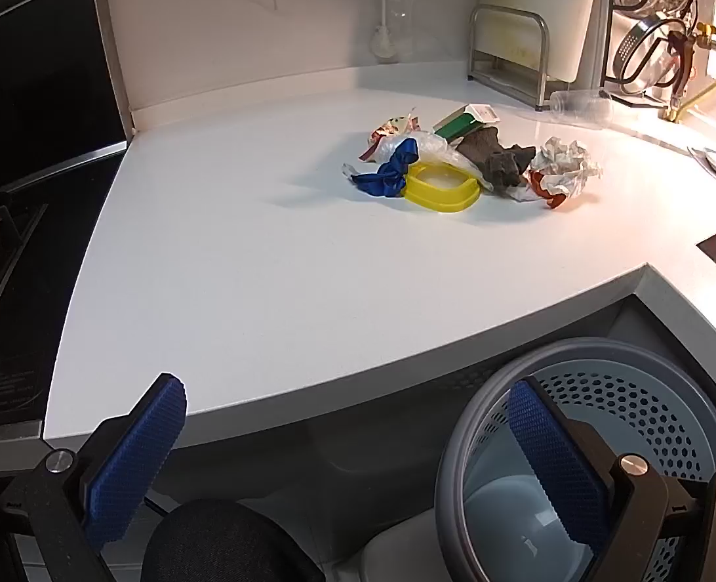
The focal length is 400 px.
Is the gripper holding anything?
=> No, there is nothing between the gripper's fingers.
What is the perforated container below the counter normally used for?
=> It is normally used for holding things such as waste or laundry.
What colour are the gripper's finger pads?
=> Dark blue
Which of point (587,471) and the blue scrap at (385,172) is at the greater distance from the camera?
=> blue scrap at (385,172)
